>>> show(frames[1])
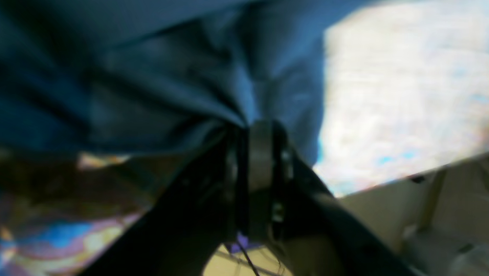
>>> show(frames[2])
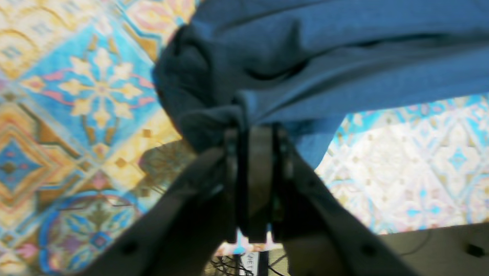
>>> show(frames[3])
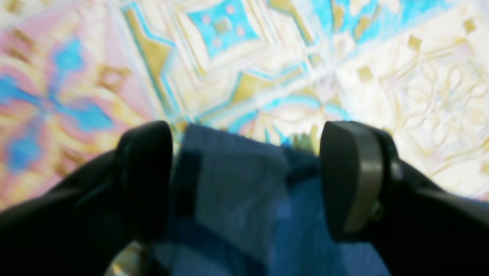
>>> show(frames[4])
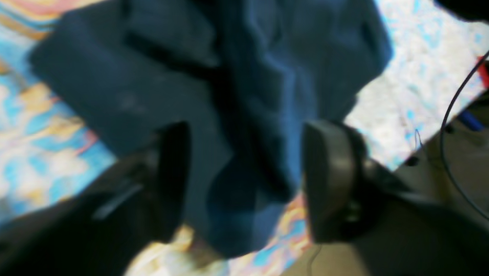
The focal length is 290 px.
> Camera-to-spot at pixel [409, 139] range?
about 0.342 m
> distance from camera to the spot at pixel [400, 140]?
about 0.330 m
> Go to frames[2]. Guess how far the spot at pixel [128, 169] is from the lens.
about 0.250 m
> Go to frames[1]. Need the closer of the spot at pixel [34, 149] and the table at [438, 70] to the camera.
the spot at pixel [34, 149]
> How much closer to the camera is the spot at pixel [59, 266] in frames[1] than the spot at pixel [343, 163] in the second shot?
0.200 m
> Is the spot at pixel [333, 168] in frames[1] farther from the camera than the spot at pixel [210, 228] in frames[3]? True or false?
true
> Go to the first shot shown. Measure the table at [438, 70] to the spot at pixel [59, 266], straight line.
about 0.254 m
